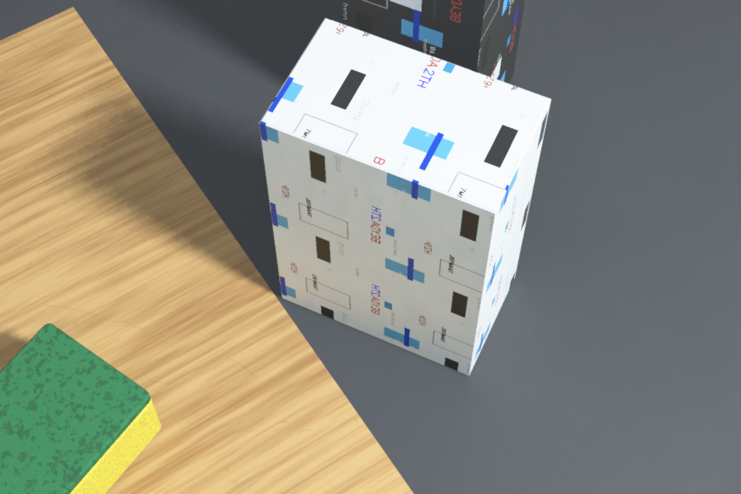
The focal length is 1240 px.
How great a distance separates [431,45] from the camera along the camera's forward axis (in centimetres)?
59.8

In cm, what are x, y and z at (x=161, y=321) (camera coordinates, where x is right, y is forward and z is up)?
(-10.5, 62.5, -3.7)

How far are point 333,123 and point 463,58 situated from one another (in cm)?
12.0

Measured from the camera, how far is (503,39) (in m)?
0.634

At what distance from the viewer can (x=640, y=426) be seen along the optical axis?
596 mm

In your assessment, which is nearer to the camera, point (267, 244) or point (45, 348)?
point (45, 348)

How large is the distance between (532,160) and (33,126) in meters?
0.302

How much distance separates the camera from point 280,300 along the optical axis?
2.070 feet

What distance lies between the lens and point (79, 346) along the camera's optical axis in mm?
574

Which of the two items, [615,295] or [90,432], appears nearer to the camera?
[90,432]

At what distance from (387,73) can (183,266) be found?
0.183 m

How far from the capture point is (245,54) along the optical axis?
28.02 inches

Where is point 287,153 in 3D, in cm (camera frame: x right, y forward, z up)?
(-3.4, 51.1, 3.9)

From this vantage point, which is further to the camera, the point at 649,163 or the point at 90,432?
the point at 649,163

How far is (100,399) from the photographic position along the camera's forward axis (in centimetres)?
56.0

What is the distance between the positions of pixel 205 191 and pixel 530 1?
0.741 ft

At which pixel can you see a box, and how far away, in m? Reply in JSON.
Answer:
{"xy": [400, 191], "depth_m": 0.497}

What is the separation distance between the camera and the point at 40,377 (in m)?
0.566
